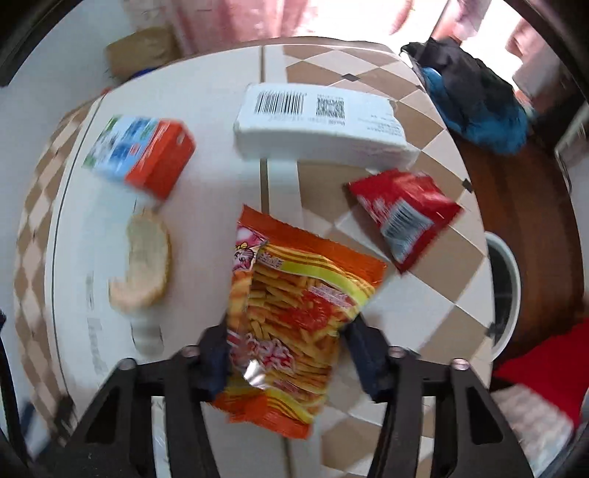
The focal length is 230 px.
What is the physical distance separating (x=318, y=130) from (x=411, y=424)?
13.5 centimetres

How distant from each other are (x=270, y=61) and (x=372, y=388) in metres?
0.27

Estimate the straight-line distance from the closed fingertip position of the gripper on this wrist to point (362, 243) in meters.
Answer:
0.06

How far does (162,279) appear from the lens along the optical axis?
125mm

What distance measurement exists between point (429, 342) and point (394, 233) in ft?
0.26

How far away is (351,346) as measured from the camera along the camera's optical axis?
0.311 feet

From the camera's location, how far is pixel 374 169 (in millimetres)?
142

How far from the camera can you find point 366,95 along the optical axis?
4.67 inches

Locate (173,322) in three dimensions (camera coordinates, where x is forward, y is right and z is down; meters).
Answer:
(0.125, -0.075, 0.045)

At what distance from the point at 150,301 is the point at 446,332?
0.20 metres

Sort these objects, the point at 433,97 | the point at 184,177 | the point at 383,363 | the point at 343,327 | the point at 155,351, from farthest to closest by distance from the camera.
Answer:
1. the point at 433,97
2. the point at 184,177
3. the point at 155,351
4. the point at 343,327
5. the point at 383,363

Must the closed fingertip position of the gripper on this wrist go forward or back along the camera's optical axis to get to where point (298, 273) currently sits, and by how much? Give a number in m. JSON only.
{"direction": "back", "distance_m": 0.027}

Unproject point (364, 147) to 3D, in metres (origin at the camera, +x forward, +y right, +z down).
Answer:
(0.121, 0.043, -0.062)

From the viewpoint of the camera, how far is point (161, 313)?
0.412 ft

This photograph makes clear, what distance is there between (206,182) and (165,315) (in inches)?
3.63

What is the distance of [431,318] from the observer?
0.408ft

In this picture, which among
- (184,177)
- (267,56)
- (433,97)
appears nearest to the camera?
(184,177)

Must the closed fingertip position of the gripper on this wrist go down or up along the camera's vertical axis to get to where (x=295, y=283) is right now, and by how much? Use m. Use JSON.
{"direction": "up", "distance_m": 0.022}

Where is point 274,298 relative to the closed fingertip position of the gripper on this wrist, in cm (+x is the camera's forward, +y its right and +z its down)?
(-2.6, -1.0, -1.5)

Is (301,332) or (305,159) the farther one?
(305,159)

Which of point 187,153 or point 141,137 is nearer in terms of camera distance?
point 141,137

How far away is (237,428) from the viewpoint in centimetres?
11.1

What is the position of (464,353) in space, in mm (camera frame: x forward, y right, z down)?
(118, 125, 75)

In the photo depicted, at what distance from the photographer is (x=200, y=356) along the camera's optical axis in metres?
0.08

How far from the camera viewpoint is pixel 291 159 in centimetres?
14.4

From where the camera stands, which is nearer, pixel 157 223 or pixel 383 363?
pixel 383 363

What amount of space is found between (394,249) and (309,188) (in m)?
0.07
